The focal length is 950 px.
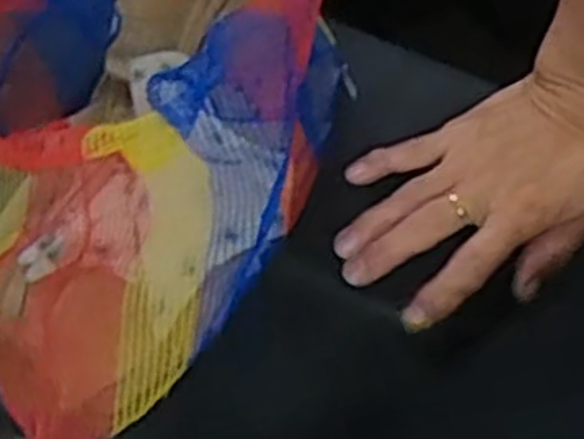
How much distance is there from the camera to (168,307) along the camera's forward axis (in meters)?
0.44

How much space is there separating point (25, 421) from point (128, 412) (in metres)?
0.05

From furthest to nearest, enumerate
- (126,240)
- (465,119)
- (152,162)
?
(465,119), (126,240), (152,162)

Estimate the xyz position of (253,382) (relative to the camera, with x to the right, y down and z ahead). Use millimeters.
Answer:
(-19, 80, 473)

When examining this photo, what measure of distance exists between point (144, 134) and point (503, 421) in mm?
218

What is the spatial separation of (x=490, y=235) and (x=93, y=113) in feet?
0.71

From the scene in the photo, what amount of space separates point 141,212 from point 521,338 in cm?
19.2

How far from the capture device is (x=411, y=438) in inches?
18.06

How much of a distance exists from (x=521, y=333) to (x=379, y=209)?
0.09 meters

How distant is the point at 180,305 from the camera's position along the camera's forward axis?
440mm

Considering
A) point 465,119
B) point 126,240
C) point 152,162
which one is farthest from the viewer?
point 465,119

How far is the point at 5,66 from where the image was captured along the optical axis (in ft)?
1.58

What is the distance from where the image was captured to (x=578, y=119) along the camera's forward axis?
1.575 feet

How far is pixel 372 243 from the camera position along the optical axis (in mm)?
489

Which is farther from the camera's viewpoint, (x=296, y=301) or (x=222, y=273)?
(x=296, y=301)

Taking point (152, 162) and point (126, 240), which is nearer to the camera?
point (152, 162)

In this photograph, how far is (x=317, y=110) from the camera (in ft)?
1.58

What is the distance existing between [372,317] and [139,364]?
4.76 inches

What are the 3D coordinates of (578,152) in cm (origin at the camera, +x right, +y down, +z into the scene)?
(14.3, -3.4, 47.8)

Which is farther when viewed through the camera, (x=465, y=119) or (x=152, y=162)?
(x=465, y=119)

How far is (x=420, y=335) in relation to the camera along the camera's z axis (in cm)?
47.5

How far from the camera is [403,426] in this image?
46.0cm

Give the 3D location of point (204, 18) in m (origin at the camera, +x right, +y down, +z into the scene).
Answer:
(-0.045, -0.104, 0.483)
